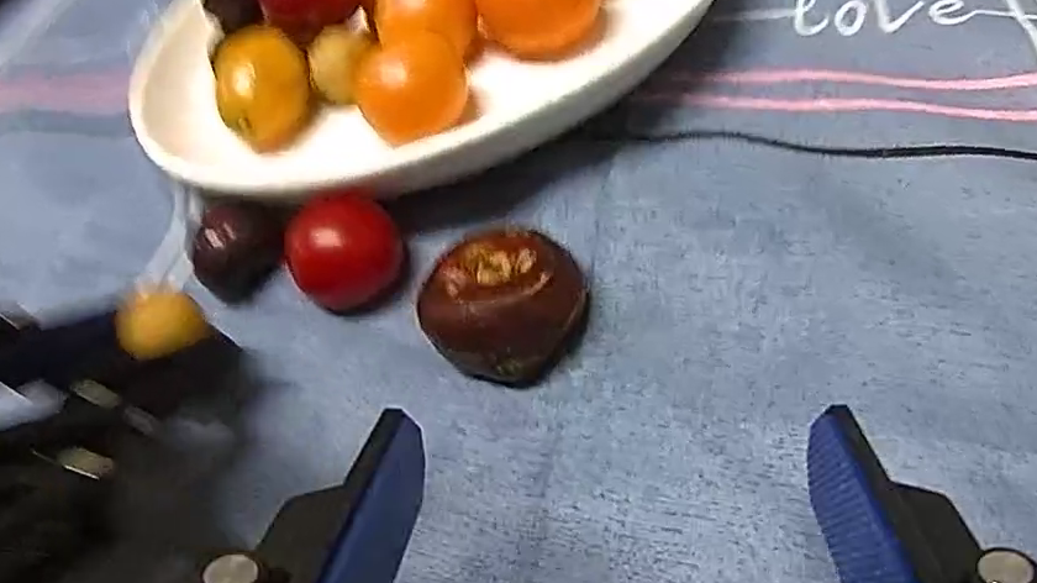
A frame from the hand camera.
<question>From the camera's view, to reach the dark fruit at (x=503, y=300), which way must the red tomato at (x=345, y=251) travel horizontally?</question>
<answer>right</answer>
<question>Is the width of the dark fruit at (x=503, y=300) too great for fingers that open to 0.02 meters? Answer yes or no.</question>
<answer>yes</answer>
